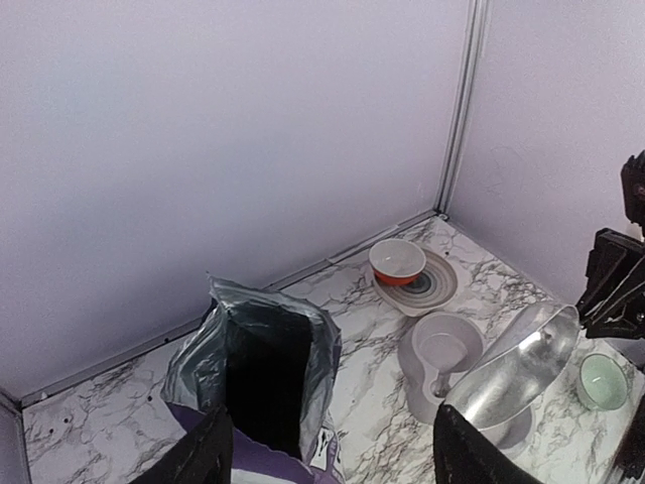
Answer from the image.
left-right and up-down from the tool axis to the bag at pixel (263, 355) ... Left 7.6 centimetres, down 17.6 centimetres.
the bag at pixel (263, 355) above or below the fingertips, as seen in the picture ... Above.
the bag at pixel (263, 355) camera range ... 36.9 centimetres.
